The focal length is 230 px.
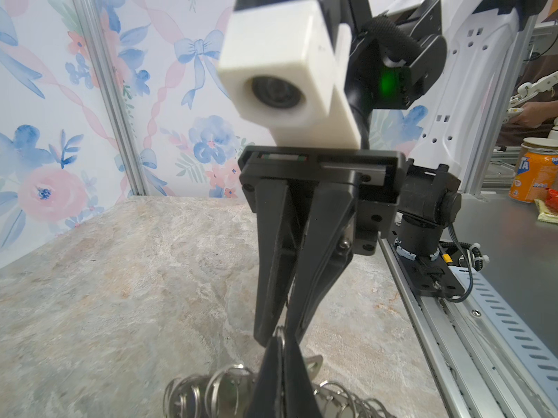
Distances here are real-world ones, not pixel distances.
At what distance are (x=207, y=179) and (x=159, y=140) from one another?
18.0cm

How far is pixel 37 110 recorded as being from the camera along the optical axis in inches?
20.88

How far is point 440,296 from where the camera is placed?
33.4cm

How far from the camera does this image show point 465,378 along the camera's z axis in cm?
24.1

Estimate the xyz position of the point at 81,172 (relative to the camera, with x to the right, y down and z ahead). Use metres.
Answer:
(-0.520, -0.090, 0.625)

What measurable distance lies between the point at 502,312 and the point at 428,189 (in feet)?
0.591

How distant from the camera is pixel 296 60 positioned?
0.063 meters

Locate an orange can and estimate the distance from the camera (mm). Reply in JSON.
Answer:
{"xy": [532, 173], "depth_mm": 540}

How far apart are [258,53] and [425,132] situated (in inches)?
14.50

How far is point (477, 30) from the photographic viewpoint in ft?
1.016

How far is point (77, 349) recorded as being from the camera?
11.37 inches

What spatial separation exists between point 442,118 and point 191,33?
61.5 centimetres

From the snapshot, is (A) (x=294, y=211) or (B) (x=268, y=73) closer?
(B) (x=268, y=73)

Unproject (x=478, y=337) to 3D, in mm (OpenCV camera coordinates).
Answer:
(242, 146, 278)

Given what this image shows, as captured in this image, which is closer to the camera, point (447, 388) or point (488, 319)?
point (447, 388)

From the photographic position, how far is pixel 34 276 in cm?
41.6

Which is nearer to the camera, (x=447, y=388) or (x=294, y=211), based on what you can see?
(x=294, y=211)

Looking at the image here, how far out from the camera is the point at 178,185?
31.25 inches
